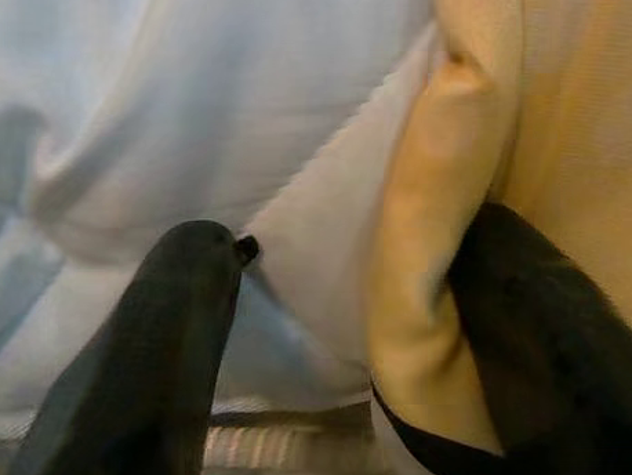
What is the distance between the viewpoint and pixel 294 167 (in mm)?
99

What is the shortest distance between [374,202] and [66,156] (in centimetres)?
5.4

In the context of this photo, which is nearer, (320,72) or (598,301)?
(598,301)

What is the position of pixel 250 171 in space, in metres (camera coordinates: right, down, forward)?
(-0.012, -0.012, 0.099)

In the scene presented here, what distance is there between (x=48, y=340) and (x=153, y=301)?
0.184 feet

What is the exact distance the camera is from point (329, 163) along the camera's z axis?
9.7 cm

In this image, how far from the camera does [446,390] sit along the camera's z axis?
86 mm

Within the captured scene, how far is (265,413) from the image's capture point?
12.3 centimetres

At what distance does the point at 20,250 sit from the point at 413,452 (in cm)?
8.3

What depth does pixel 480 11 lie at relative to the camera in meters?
0.08

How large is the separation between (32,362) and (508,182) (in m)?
0.10

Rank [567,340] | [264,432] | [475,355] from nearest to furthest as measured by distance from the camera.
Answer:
[567,340]
[475,355]
[264,432]

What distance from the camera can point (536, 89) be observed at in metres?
0.09

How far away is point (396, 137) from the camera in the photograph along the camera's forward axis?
0.09m

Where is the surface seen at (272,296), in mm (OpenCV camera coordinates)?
(-9, 11, 110)

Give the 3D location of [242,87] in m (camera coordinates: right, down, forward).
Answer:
(-0.013, -0.025, 0.093)

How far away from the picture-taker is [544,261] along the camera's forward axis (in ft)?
0.24

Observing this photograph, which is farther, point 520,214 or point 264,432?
point 264,432

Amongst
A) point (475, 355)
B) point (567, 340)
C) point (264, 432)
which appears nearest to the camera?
point (567, 340)

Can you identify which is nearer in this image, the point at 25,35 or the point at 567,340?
the point at 567,340

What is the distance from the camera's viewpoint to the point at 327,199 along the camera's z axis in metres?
0.10

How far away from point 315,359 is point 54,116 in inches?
2.68

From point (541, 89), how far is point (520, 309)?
0.117 feet
